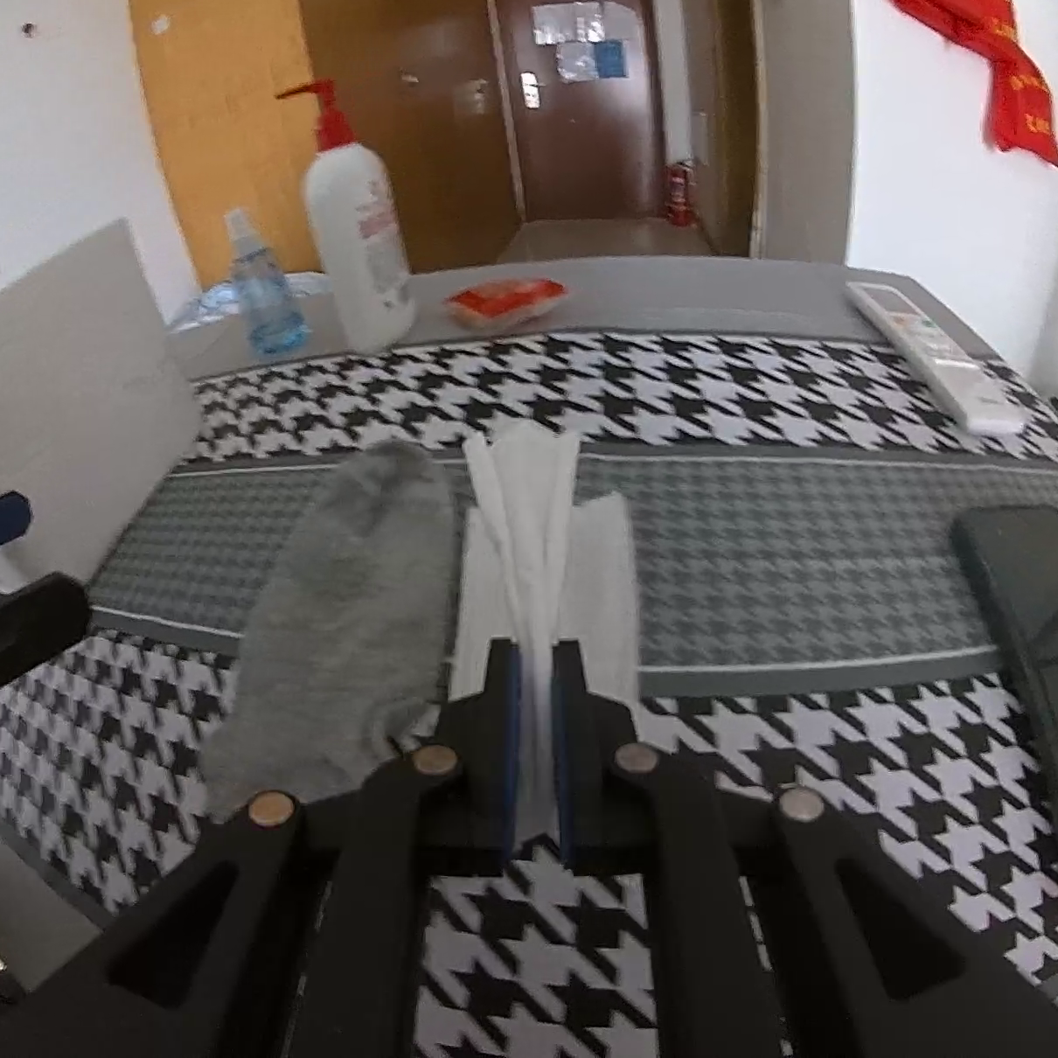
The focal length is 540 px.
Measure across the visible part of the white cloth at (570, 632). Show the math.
Physical size ≈ 5.9 cm
Edge pixels: (460, 627), (637, 636)
Size in the image = √((637 − 460)² + (636 − 627)²) = 177 px
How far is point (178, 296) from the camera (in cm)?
129.6
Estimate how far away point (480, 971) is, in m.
0.10
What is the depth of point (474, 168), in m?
2.28
